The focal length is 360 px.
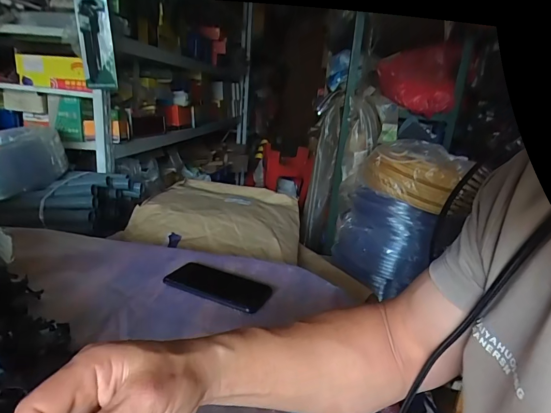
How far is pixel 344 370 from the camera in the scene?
1.043 feet

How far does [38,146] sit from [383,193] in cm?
92.2

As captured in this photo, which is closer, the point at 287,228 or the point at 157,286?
the point at 157,286

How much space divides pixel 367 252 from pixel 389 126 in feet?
1.365

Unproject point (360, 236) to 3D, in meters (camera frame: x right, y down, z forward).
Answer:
(0.241, 0.085, 1.026)

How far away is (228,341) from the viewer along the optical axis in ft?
0.929

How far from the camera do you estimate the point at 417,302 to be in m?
0.322

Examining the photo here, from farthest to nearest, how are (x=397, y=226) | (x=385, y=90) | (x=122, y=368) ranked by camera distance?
1. (x=385, y=90)
2. (x=397, y=226)
3. (x=122, y=368)

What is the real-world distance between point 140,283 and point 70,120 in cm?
70.7

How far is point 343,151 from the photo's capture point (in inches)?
50.36

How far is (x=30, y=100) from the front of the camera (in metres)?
1.032

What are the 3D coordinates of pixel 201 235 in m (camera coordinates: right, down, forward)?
(-0.201, 0.079, 0.987)

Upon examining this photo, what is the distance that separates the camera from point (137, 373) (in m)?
0.219

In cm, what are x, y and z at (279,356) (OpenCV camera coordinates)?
(0.3, 12.4, 30.0)

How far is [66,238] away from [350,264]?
0.709 m

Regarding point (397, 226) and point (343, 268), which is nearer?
point (397, 226)

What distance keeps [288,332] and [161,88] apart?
52.88 inches

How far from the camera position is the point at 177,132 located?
1743mm

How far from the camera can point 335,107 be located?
129.3 centimetres

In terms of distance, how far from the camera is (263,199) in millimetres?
1478

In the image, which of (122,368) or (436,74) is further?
(436,74)

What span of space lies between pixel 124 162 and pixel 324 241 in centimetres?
77.3

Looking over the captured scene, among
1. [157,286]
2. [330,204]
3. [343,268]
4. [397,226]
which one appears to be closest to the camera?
[157,286]
